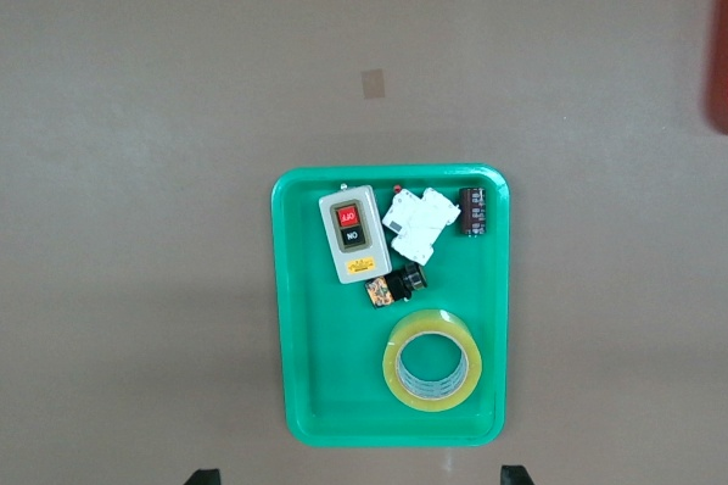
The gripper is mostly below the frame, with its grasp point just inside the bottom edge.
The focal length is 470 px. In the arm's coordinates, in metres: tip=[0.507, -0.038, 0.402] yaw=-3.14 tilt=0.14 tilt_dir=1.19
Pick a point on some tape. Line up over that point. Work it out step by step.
Tape: pixel (423, 395)
Where the gripper would land: (401, 281)
Error right in the picture ≈ 0.024 m
Error up in the picture ≈ -0.132 m
Picture right, in the arm's axes = (cos(yaw), sin(yaw)) = (cos(-3.14), sin(-3.14)) = (-1.000, -0.002)
Picture up, in the arm's axes = (-sin(yaw), cos(yaw)) = (0.002, -1.000)
Move = error right × picture right + error up × picture up = 0.024 × (-1.000, -0.002) + (-0.132) × (0.002, -1.000) = (-0.024, 0.132) m
New position = tip + move = (0.507, -0.038) + (-0.024, 0.132) = (0.483, 0.094) m
Distance to move = √((-0.024)² + 0.132²) = 0.134 m
Lined up already (within 0.02 m)? 0.134 ≥ 0.02, so no
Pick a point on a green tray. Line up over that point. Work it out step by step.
Green tray: pixel (342, 405)
Where the gripper would land: (401, 281)
Error right in the picture ≈ -0.077 m
Error up in the picture ≈ -0.164 m
Picture right, in the arm's axes = (cos(yaw), sin(yaw)) = (cos(-3.14), sin(-3.14)) = (-1.000, -0.002)
Picture up, in the arm's axes = (-sin(yaw), cos(yaw)) = (0.002, -1.000)
Move = error right × picture right + error up × picture up = -0.077 × (-1.000, -0.002) + (-0.164) × (0.002, -1.000) = (0.077, 0.164) m
New position = tip + move = (0.507, -0.038) + (0.077, 0.164) = (0.584, 0.126) m
Distance to move = √(0.077² + 0.164²) = 0.181 m
Lined up already (within 0.02 m)? 0.181 ≥ 0.02, so no
